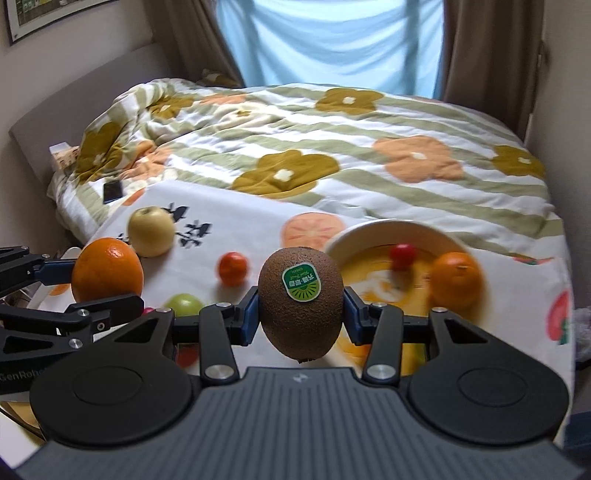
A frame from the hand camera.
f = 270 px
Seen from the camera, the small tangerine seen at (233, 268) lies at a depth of 11.8 inches.
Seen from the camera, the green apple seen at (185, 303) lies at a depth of 9.9 inches.
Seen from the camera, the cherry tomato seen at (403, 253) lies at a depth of 11.4 inches.
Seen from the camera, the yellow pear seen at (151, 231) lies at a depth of 12.9 inches.
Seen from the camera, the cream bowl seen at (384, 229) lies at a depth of 12.5 inches.
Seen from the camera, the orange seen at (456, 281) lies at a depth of 9.1 inches.
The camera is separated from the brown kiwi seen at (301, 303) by 4.6 inches.
